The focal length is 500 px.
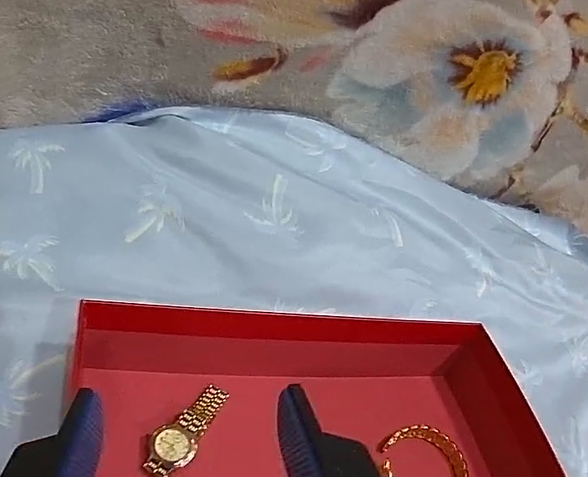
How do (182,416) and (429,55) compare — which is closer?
(182,416)

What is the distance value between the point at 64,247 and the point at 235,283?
112 millimetres

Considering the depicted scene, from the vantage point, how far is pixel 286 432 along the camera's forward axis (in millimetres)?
111

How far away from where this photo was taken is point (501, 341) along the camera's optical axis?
14.47 inches

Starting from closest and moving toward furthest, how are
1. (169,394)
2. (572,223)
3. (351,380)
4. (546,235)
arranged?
1. (169,394)
2. (351,380)
3. (546,235)
4. (572,223)

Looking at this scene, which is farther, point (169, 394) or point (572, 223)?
point (572, 223)

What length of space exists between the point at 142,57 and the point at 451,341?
29.7cm

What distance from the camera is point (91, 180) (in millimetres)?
334

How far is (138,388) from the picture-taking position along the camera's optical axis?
0.792 ft

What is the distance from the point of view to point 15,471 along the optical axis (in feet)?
0.244

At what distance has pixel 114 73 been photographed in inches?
14.09

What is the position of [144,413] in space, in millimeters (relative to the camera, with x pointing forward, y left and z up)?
(231, 72, -87)

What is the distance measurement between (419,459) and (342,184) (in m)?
0.213

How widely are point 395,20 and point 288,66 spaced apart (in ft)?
0.303

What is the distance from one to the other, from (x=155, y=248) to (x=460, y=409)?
0.227 meters

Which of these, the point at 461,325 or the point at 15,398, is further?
the point at 461,325

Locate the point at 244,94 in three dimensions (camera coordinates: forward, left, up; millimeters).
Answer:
(390, 37, 115)

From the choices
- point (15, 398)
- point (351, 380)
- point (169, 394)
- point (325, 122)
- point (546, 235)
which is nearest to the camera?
point (15, 398)

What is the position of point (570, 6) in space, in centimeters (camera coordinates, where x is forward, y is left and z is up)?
(34.7, -24.4, 19.4)

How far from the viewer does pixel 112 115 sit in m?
0.385

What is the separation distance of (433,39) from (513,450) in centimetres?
29.8

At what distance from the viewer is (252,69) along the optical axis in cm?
37.5

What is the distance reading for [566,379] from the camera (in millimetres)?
364
